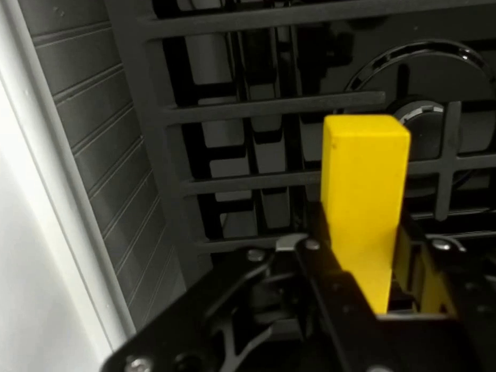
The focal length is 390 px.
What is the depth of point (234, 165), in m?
0.284
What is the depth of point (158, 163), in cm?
24.9
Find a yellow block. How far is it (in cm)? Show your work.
Location: (365, 145)
Edges: (324, 211), (399, 214)
Size in the image = √((399 − 324)² + (214 − 211)²) = 75 px
Actual size ≈ 2.9 cm
Depth = focal length × actual size / size in the image = 390 × 2.9 / 75 = 15.1 cm
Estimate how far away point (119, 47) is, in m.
0.216
